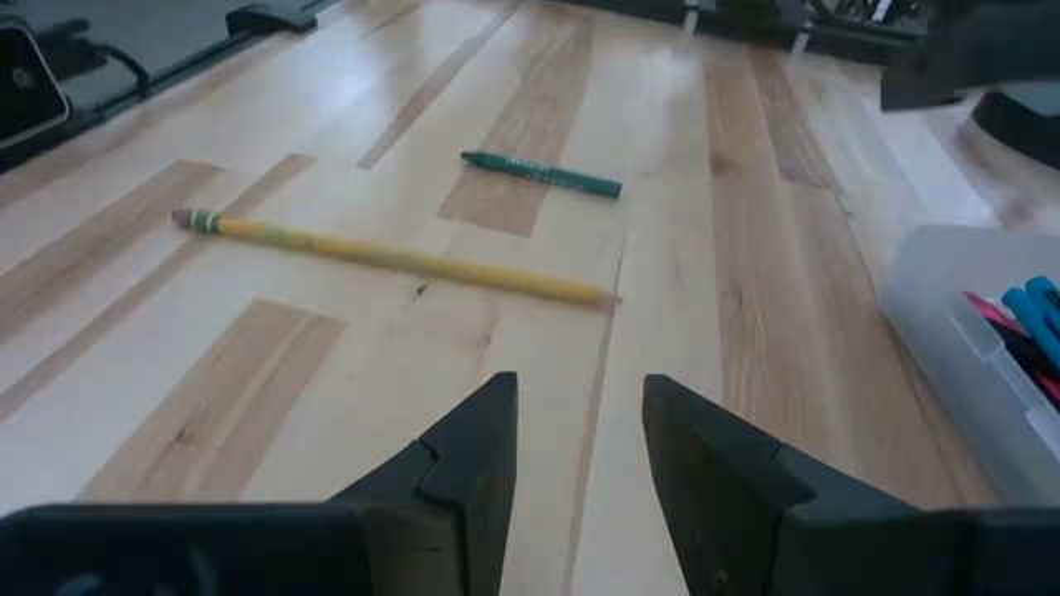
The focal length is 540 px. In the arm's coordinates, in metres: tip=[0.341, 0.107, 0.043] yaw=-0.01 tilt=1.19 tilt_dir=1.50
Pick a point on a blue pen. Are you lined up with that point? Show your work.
Blue pen: pixel (1017, 298)
Spot straight below the gripper: (535, 531)
Gap right in the image: about 0.180 m
Gap up in the image: about 0.083 m
Image right, in the arm's axes = (cos(yaw), sin(yaw)) = (cos(-0.01), sin(-0.01)) = (1.000, -0.010)
Image up, in the arm's axes = (-sin(yaw), cos(yaw)) = (0.010, 1.000)
Move = gap right * image right + gap up * image up = 0.180 * (1.000, -0.010) + 0.083 * (0.010, 1.000) = (0.181, 0.081) m
Target = tip + move = (0.341, 0.107) + (0.181, 0.081) = (0.522, 0.188) m
Distance to move = sqrt(0.181^2 + 0.081^2) = 0.198 m
Lined up (within 0.02 m)? 0.198 >= 0.02, so no
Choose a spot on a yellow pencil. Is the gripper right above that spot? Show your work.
Yellow pencil: pixel (358, 250)
Spot straight below the gripper: (535, 531)
Gap right in the image: about -0.074 m
Gap up in the image: about 0.109 m
Image right, in the arm's axes = (cos(yaw), sin(yaw)) = (cos(-0.01), sin(-0.01)) = (1.000, -0.010)
Image up, in the arm's axes = (-sin(yaw), cos(yaw)) = (0.010, 1.000)
Move = gap right * image right + gap up * image up = -0.074 * (1.000, -0.010) + 0.109 * (0.010, 1.000) = (-0.073, 0.110) m
Target = tip + move = (0.341, 0.107) + (-0.073, 0.110) = (0.268, 0.217) m
Distance to move = sqrt((-0.073)^2 + 0.110^2) = 0.132 m
Lined up (within 0.02 m)? 0.132 >= 0.02, so no
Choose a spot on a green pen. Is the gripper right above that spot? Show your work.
Green pen: pixel (542, 173)
Spot straight below the gripper: (535, 531)
Gap right in the image: about 0.003 m
Gap up in the image: about 0.190 m
Image right, in the arm's axes = (cos(yaw), sin(yaw)) = (cos(-0.01), sin(-0.01)) = (1.000, -0.010)
Image up, in the arm's axes = (-sin(yaw), cos(yaw)) = (0.010, 1.000)
Move = gap right * image right + gap up * image up = 0.003 * (1.000, -0.010) + 0.190 * (0.010, 1.000) = (0.005, 0.190) m
Target = tip + move = (0.341, 0.107) + (0.005, 0.190) = (0.346, 0.297) m
Distance to move = sqrt(0.005^2 + 0.190^2) = 0.190 m
Lined up (within 0.02 m)? 0.190 >= 0.02, so no
